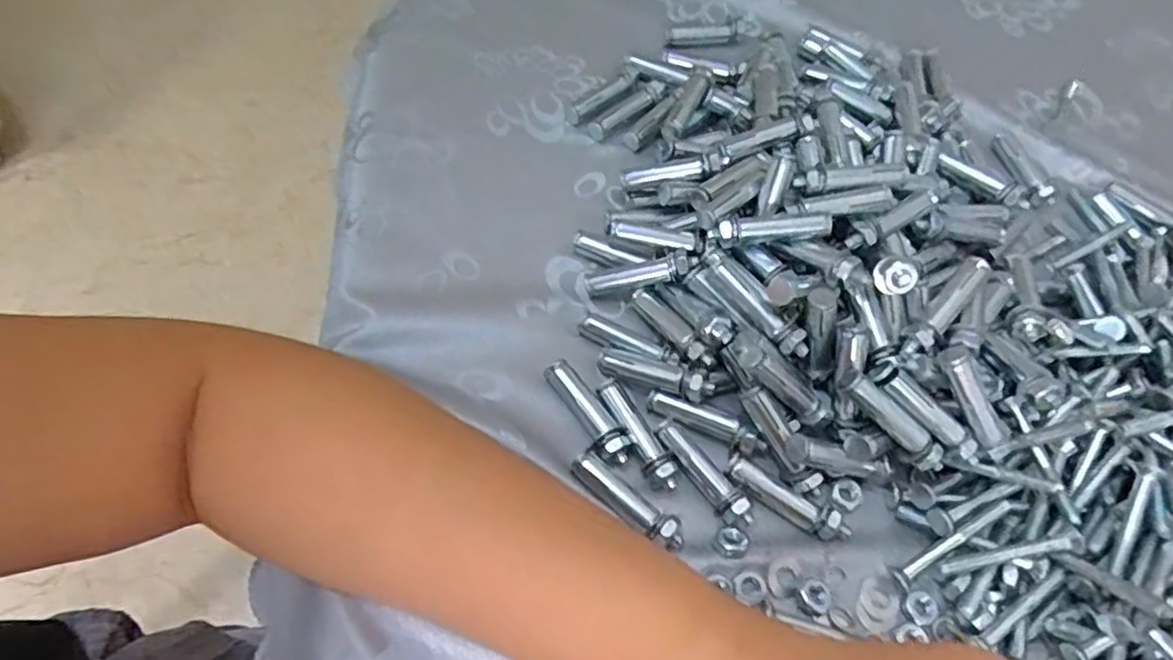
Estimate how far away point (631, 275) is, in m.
0.328
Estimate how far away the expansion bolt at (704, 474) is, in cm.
29.2
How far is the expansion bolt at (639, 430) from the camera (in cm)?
29.7
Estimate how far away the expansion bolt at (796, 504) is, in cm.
28.9
